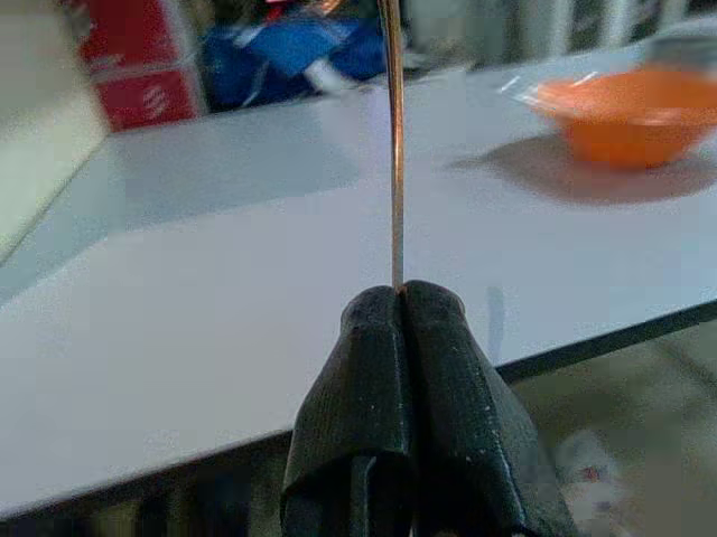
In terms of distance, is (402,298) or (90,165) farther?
(90,165)

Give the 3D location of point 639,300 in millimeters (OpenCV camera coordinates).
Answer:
(155, 19, 252)

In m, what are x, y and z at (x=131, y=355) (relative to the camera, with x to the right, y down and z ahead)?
(-0.129, 0.050, 0.251)

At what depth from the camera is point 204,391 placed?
222 millimetres

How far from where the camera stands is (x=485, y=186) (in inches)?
15.73

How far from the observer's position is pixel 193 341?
254mm

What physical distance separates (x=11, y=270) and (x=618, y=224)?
0.460 m

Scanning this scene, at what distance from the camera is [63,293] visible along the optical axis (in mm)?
311

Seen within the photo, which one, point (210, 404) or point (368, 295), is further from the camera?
point (210, 404)

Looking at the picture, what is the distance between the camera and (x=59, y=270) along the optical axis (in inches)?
13.37

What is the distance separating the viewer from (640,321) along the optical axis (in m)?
0.238

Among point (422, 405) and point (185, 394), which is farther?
point (185, 394)

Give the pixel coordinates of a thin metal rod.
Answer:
(398,133)

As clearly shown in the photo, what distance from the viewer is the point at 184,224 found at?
0.389 m

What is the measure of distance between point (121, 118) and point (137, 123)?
25mm

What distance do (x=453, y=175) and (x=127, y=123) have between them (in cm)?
61.2

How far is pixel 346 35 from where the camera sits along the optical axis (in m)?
0.879

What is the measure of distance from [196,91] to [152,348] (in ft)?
2.146
